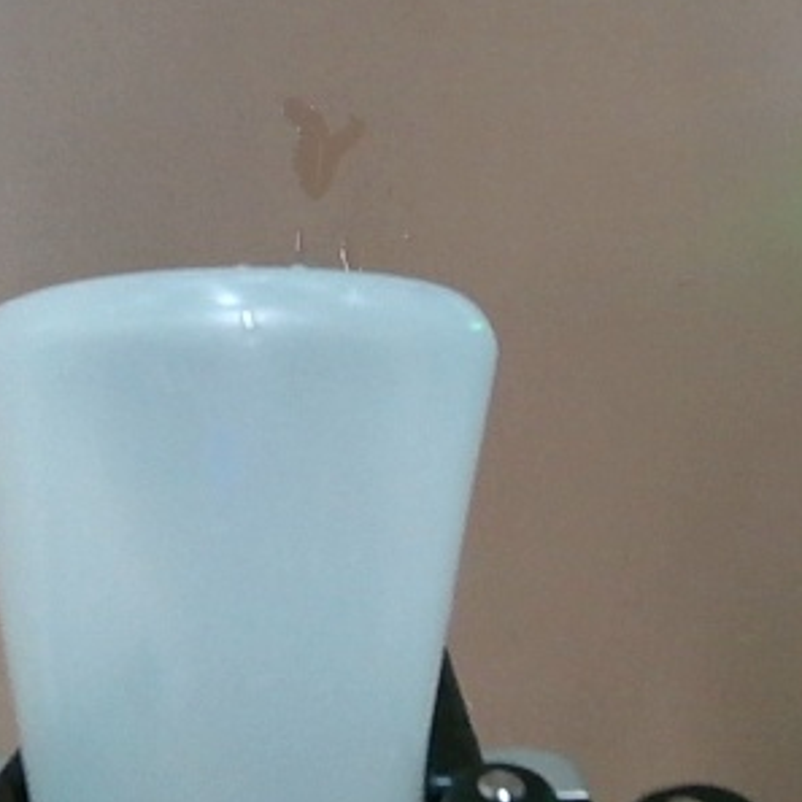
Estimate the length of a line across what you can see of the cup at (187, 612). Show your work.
Physical size ≈ 5.0 cm
Endpoints: (1, 612), (446, 612)
Size in the image = 446 − 1 = 445 px
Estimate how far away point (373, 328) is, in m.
0.11
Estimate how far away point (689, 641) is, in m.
0.39
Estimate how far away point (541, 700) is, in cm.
36.3
